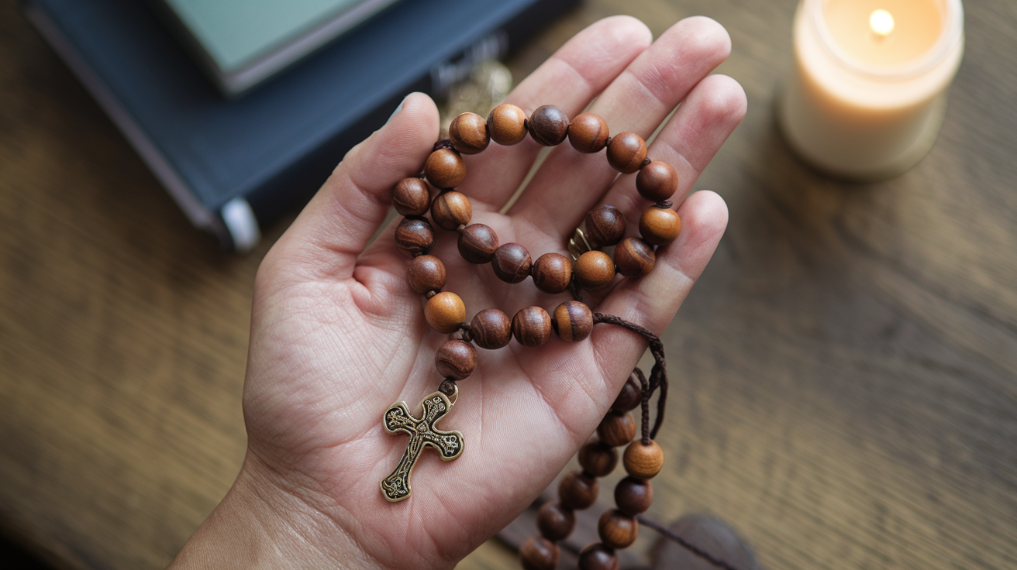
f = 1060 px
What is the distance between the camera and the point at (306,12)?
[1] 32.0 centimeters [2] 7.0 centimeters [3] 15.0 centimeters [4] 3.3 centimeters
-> 1
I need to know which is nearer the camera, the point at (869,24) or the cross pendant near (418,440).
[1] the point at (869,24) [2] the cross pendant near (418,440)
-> 2
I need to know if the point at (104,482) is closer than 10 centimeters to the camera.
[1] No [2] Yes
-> 1
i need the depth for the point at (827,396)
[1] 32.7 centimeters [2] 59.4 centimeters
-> 1
